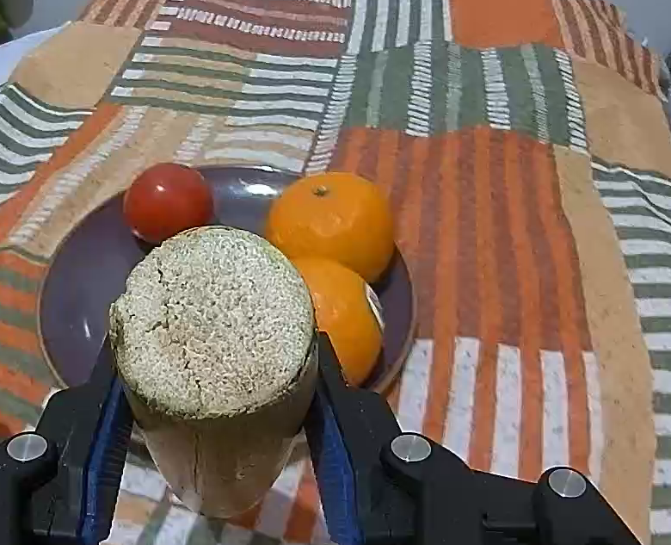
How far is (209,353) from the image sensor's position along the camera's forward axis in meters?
0.080

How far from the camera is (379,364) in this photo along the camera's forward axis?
0.807 ft

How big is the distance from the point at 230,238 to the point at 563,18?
51.2cm

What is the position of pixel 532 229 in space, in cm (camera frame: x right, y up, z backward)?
(12.5, 2.4, -32.0)

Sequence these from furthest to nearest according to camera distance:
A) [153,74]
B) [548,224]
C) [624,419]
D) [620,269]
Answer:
[153,74], [548,224], [620,269], [624,419]

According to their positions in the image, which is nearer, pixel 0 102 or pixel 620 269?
pixel 620 269

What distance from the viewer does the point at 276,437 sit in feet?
0.301

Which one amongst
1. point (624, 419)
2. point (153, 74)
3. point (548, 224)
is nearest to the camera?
point (624, 419)

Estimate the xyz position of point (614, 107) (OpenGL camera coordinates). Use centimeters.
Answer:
(25.3, 13.3, -40.7)

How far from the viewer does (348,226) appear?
25.2 cm

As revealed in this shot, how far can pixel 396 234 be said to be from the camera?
1.040 feet

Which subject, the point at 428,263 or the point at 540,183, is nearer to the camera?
the point at 428,263

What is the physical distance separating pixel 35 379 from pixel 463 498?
236 mm

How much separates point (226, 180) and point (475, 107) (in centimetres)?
20.4

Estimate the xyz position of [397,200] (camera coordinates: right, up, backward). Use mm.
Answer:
(40, 45, -338)

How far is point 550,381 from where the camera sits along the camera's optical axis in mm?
248

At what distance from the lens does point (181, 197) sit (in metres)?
0.276

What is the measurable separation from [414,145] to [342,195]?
0.140 m

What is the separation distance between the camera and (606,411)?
0.233 meters

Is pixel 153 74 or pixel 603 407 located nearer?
pixel 603 407

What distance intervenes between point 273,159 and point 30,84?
25.5 centimetres

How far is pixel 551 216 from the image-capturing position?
1.085 ft

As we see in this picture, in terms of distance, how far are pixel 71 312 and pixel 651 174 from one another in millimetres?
425
